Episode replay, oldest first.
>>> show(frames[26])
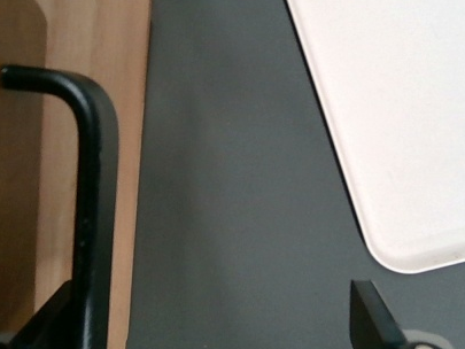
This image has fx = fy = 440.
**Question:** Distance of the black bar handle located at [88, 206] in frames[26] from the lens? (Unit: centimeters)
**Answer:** The distance from the camera to the black bar handle located at [88, 206] in frames[26] is 12.8 centimetres.

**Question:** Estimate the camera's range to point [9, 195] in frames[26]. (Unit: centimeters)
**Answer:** Point [9, 195] in frames[26] lies at roughly 15.0 centimetres from the camera.

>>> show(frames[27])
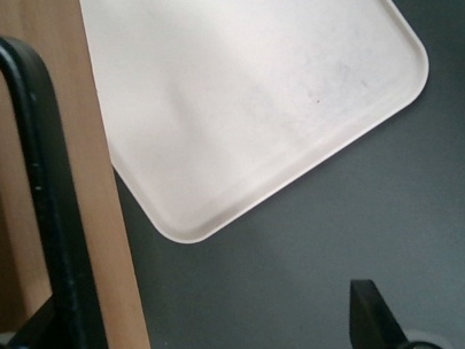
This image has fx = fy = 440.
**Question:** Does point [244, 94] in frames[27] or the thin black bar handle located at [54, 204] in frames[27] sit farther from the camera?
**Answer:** Between point [244, 94] in frames[27] and the thin black bar handle located at [54, 204] in frames[27], the object deeper in the scene is point [244, 94] in frames[27].

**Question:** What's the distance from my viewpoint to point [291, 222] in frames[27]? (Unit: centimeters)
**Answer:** The camera depth at point [291, 222] in frames[27] is 38.9 centimetres.

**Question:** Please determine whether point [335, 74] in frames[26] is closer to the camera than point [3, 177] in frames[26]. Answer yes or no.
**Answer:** no

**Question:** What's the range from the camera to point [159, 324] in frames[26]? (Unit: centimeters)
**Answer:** Along the camera's viewing axis, point [159, 324] in frames[26] is 44.9 centimetres out.

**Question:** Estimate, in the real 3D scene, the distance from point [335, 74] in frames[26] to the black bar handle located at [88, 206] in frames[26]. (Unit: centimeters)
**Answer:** The distance of point [335, 74] in frames[26] from the black bar handle located at [88, 206] in frames[26] is about 28.7 centimetres.

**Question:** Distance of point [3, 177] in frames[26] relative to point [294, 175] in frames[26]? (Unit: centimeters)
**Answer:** The estimated distance from point [3, 177] in frames[26] to point [294, 175] in frames[26] is 27.9 centimetres.

